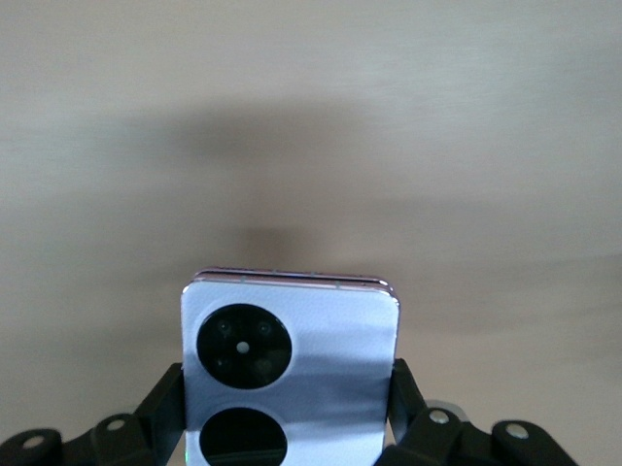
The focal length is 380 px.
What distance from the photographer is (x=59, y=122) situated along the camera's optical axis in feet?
0.716

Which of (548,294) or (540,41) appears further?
(548,294)

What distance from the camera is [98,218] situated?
9.27 inches

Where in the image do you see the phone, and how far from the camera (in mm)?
(292,368), 124 mm

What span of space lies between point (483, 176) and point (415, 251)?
0.192ft

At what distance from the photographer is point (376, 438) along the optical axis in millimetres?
131

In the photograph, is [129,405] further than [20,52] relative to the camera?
Yes

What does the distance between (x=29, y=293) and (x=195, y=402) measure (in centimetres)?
19.9

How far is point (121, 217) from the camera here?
0.769 feet

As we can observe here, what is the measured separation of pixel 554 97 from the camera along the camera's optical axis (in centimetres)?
20.0

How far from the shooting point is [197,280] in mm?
120

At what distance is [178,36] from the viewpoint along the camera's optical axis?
201 millimetres

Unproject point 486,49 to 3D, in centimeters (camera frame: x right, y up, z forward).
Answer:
(9.0, 9.7, 19.5)

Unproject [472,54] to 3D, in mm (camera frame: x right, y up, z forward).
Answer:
(84, 95, 196)

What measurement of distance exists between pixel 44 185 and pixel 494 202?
0.273m

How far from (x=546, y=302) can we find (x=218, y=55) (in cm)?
24.6

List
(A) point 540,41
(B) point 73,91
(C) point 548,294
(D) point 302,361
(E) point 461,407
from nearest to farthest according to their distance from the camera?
(D) point 302,361, (A) point 540,41, (B) point 73,91, (C) point 548,294, (E) point 461,407

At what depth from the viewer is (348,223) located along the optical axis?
228 millimetres
